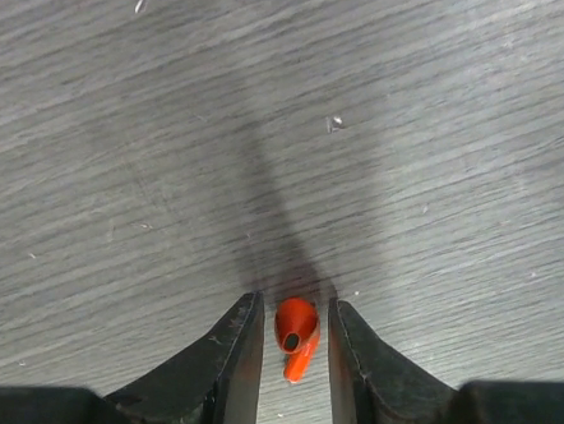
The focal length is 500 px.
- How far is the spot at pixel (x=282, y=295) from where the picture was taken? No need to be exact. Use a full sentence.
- Along the camera's viewing axis, the spot at pixel (x=282, y=295) is 0.15 m out.
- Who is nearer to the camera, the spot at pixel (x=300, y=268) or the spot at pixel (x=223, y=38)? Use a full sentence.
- Comparing the spot at pixel (x=300, y=268) and the spot at pixel (x=223, y=38), the smaller distance from the camera belongs to the spot at pixel (x=223, y=38).
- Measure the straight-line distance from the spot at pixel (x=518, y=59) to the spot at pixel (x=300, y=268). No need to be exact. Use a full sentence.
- The spot at pixel (x=518, y=59) and the spot at pixel (x=300, y=268) are 0.08 m apart.
